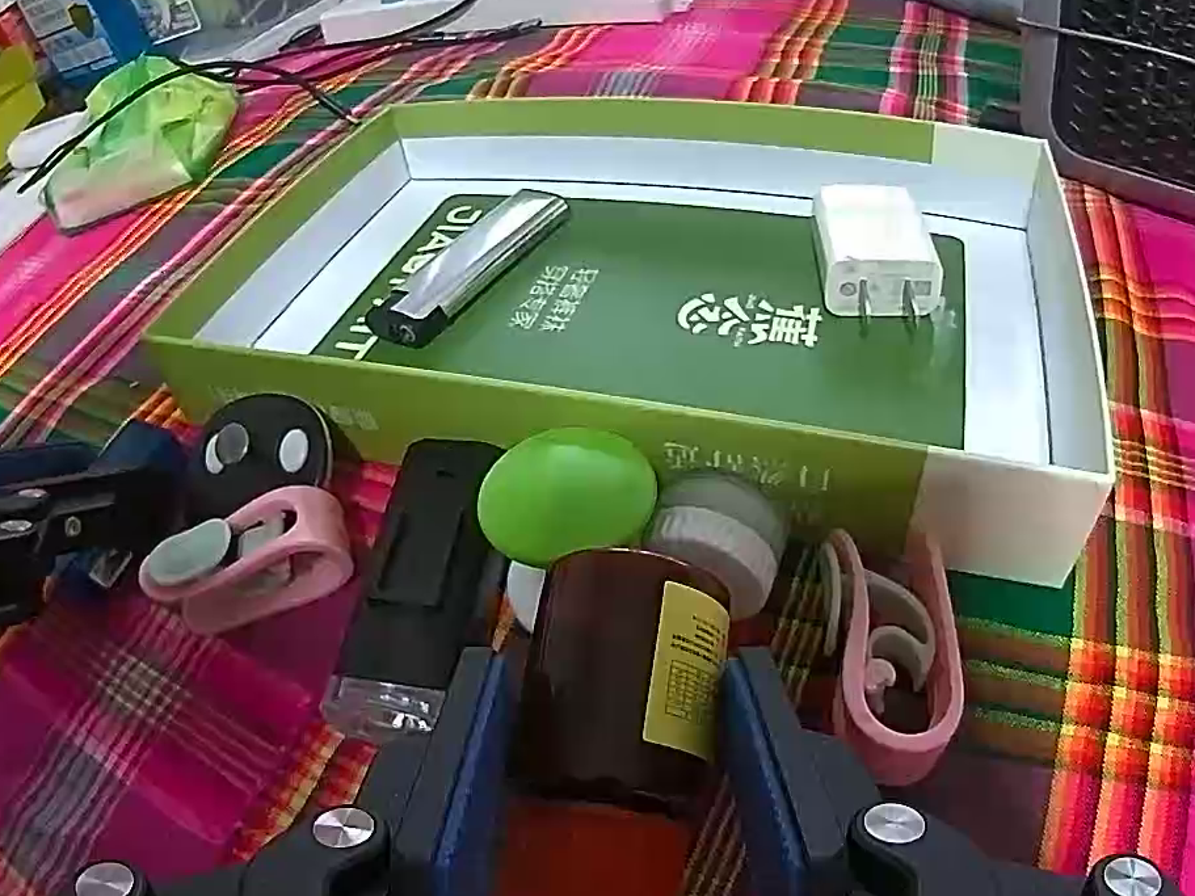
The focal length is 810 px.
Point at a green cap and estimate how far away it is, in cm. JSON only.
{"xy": [568, 489], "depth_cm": 14.8}
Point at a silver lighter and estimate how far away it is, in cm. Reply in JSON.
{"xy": [470, 273], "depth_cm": 23.4}
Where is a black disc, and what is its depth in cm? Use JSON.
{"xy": [260, 444], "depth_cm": 18.4}
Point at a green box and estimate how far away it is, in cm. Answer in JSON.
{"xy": [299, 378], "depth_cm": 18.2}
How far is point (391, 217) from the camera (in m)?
0.287
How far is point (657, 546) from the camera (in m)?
0.142
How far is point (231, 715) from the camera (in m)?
0.156
